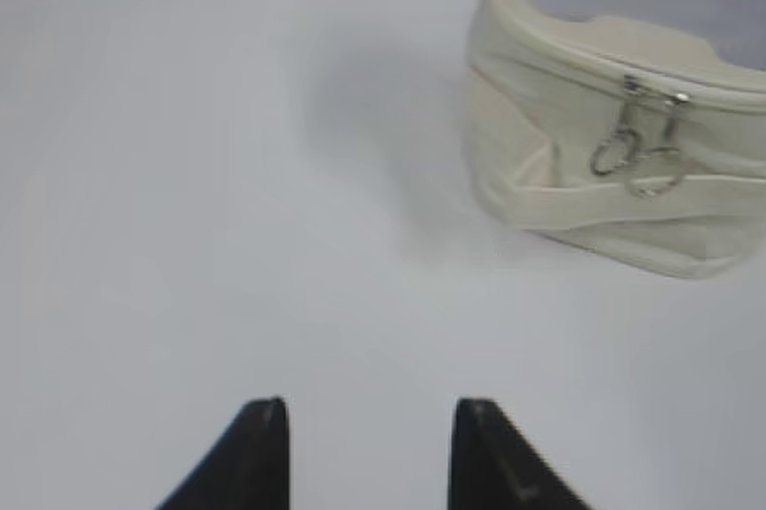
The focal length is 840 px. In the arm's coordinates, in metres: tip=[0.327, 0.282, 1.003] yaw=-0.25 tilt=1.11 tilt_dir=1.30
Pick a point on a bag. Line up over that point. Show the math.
Bag: at (660, 47)
Spot straight below the gripper: below the picture
Gap right in the picture ≈ 0.145 m
Gap up in the picture ≈ 0.273 m
Picture right, in the arm's axes = (cos(yaw), sin(yaw)) = (cos(-0.25), sin(-0.25)) = (0.969, -0.247)
Picture up, in the arm's axes = (-sin(yaw), cos(yaw)) = (0.247, 0.969)
Move = gap right * picture right + gap up * picture up = 0.145 * (0.969, -0.247) + 0.273 * (0.247, 0.969) = (0.208, 0.229) m
Goal = tip + move = (0.327, 0.282) + (0.208, 0.229) = (0.535, 0.511) m
Length of the move = sqrt(0.208^2 + 0.229^2) = 0.309 m
Lined up to begin with (within 0.02 m)? 0.309 >= 0.02, so no
